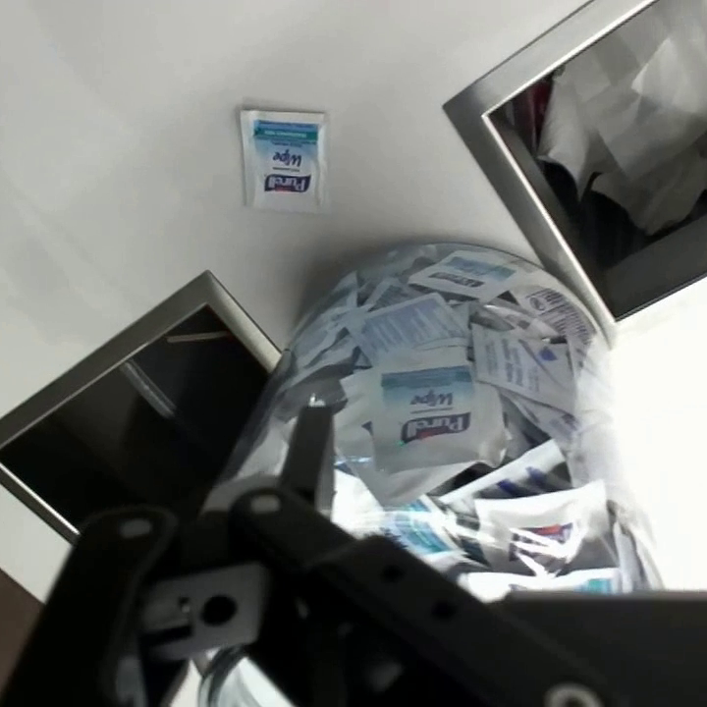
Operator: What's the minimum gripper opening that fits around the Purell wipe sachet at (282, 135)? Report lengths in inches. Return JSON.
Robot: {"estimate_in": 1.9}
